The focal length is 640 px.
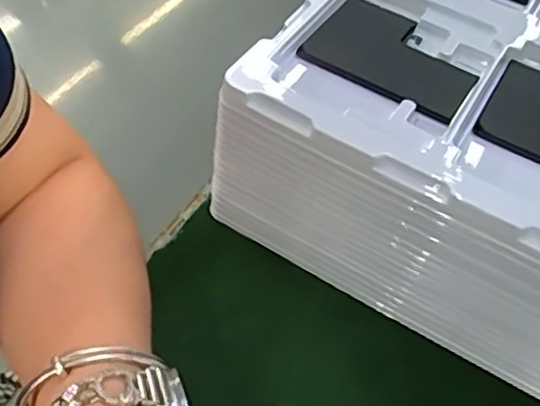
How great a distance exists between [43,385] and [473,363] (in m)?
0.226

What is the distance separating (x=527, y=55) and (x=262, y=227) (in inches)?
7.02

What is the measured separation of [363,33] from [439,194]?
0.127 m

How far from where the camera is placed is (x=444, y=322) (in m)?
0.339

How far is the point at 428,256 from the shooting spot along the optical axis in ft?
1.020

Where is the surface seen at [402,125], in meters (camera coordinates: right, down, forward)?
(0.065, -0.038, 0.318)

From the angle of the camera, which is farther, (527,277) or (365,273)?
(365,273)

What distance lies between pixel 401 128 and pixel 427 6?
0.099m

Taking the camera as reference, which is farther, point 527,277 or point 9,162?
point 9,162

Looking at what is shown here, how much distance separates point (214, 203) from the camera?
15.06 inches

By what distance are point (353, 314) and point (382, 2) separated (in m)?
0.185

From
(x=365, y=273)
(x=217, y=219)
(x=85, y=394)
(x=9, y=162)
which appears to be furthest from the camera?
(x=217, y=219)

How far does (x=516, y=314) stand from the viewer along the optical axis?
12.07 inches

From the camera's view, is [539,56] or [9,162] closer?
[9,162]

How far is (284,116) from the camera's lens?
0.307 meters

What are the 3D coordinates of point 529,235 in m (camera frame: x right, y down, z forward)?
(0.110, 0.014, 0.274)

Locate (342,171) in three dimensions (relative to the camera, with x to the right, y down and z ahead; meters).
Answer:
(0.034, -0.015, 0.304)

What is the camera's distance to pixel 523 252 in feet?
0.919

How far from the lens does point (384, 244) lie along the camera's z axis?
0.324 meters

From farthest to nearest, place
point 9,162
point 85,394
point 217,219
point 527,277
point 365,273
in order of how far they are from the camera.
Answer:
point 217,219 → point 365,273 → point 9,162 → point 527,277 → point 85,394

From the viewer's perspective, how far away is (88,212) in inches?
12.42

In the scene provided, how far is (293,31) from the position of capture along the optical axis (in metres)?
0.351
